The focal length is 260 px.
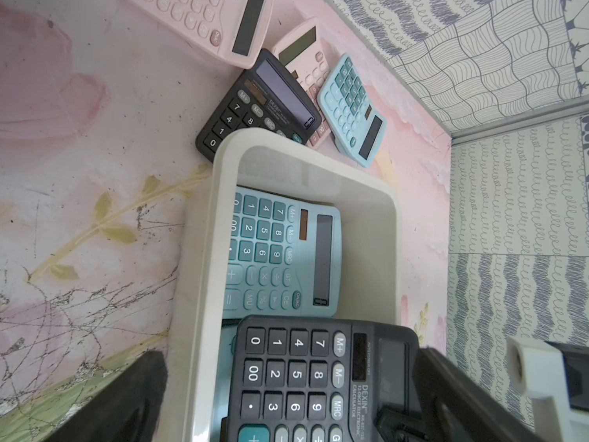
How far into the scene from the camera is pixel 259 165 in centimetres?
22.1

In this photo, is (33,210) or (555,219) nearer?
(33,210)

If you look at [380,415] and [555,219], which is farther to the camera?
[555,219]

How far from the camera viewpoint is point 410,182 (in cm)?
61.9

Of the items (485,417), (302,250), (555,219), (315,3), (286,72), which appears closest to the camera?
(485,417)

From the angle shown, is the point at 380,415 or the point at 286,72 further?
the point at 286,72

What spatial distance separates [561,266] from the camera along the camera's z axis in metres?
0.619

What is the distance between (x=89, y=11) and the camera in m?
0.238

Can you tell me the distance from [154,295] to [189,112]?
0.189 metres

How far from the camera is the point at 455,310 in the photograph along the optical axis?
0.760 m

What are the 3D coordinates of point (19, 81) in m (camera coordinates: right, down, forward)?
(-0.222, -0.105, 0.207)

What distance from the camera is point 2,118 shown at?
7.88 inches

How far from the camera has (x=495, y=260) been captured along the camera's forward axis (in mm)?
716

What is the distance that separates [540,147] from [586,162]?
9.7 cm

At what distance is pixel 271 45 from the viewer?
376 millimetres

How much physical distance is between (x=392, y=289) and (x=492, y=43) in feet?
1.824

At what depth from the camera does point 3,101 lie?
201 mm

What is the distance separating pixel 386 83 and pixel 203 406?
2.034 feet

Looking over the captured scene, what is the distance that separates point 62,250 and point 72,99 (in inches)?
4.88

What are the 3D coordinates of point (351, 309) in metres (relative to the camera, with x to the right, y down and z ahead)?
(0.067, 0.098, 0.317)

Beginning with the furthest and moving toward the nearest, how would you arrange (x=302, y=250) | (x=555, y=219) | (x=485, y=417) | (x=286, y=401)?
(x=555, y=219) > (x=302, y=250) > (x=286, y=401) > (x=485, y=417)

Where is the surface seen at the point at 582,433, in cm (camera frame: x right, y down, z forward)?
(16.9, 11.7, 16.1)

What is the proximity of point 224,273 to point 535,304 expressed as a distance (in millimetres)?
792
